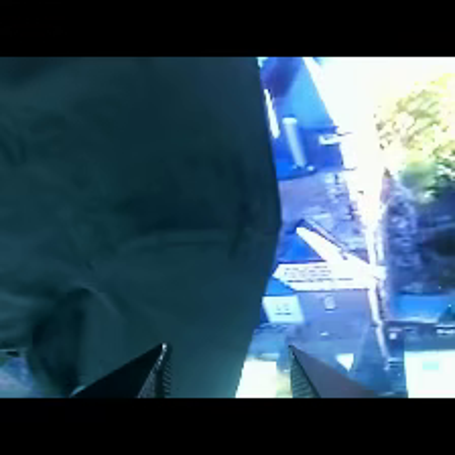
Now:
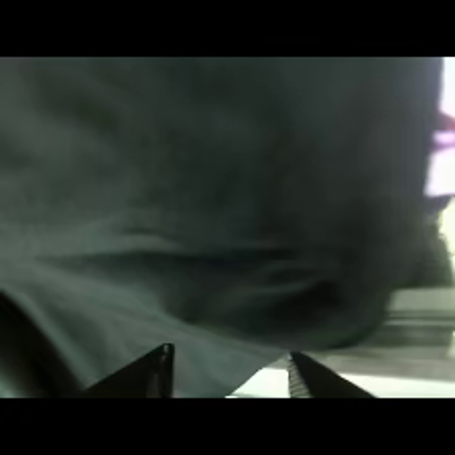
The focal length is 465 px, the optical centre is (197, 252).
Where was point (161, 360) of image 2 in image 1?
on the gripper
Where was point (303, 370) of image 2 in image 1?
on the gripper
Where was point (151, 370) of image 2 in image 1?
on the gripper
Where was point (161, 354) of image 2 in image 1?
on the gripper
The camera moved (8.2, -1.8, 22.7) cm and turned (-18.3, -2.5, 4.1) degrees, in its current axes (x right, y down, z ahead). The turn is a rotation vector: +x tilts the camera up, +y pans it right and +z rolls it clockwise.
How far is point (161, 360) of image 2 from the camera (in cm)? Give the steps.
Match in image 1: it moves with the camera, so can't triangulate
Depth by eye ≈ 18.0 cm
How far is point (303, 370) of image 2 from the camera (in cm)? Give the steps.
Match in image 1: it moves with the camera, so can't triangulate
Depth by eye ≈ 16.7 cm
